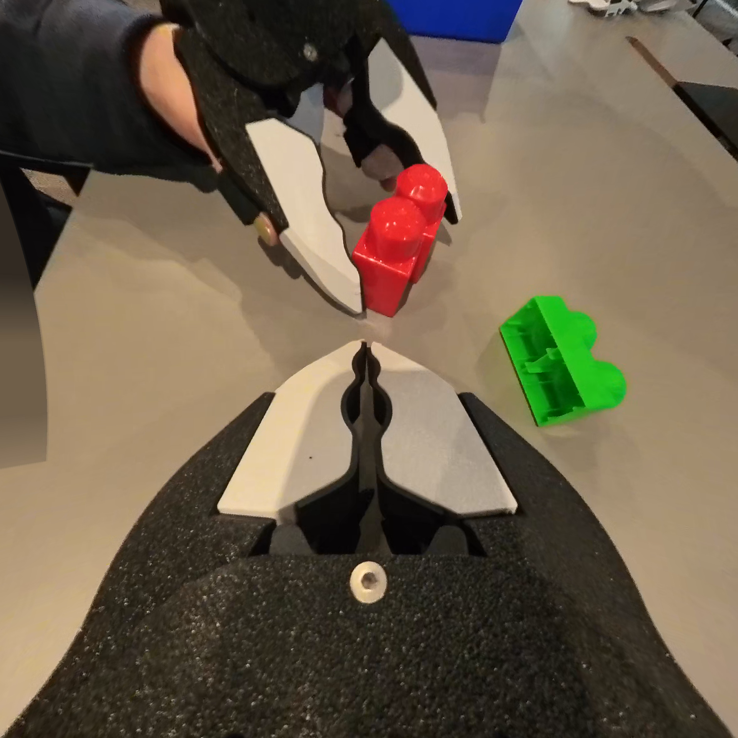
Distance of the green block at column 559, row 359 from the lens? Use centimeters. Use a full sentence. Along the camera's viewing axis, the green block at column 559, row 359 is 15.8 centimetres out.
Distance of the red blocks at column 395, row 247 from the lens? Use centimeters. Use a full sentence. Along the camera's viewing axis, the red blocks at column 395, row 247 is 14.6 centimetres out.
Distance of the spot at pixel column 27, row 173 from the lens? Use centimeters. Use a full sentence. Along the camera's viewing axis, the spot at pixel column 27, row 173 is 41.3 centimetres out.
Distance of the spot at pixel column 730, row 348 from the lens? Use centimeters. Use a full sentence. Along the camera's viewing axis, the spot at pixel column 730, row 348 is 20.9 centimetres out.
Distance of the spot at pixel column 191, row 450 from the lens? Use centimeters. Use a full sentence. Along the camera's viewing axis, the spot at pixel column 191, row 450 is 14.5 centimetres out.
